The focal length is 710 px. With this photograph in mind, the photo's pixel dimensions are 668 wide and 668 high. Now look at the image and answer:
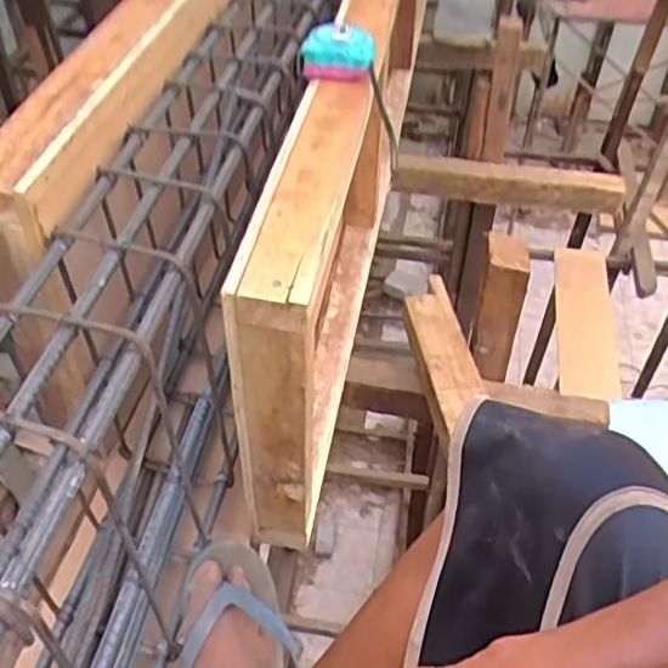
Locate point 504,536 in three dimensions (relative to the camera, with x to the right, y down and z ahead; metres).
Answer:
(0.113, 0.134, 0.471)

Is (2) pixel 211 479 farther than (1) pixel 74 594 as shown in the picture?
Yes

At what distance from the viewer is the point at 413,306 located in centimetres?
108.5

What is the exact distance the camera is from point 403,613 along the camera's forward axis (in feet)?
1.703

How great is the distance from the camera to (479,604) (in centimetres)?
48.5

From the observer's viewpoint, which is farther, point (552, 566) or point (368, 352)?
point (368, 352)

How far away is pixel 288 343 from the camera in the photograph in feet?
1.908

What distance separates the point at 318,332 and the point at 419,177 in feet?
1.838

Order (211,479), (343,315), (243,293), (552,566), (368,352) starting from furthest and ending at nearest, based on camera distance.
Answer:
(368,352)
(343,315)
(211,479)
(243,293)
(552,566)

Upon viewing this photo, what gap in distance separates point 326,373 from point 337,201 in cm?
37.4

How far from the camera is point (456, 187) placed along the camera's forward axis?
1.424 m

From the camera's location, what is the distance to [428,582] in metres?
0.506

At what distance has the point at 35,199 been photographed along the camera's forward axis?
2.096 ft

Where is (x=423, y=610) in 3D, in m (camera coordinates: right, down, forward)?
(0.063, 0.194, 0.500)

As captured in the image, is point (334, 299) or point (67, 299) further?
point (334, 299)

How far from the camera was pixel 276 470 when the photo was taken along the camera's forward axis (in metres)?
0.714

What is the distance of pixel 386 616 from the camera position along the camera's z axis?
1.761ft

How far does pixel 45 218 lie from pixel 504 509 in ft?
1.560

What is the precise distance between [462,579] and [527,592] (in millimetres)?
49

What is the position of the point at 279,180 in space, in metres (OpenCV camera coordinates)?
(-0.050, -0.143, 0.661)

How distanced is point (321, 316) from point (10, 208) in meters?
0.501

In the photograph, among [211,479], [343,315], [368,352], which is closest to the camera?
[211,479]

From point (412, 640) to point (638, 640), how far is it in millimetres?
192
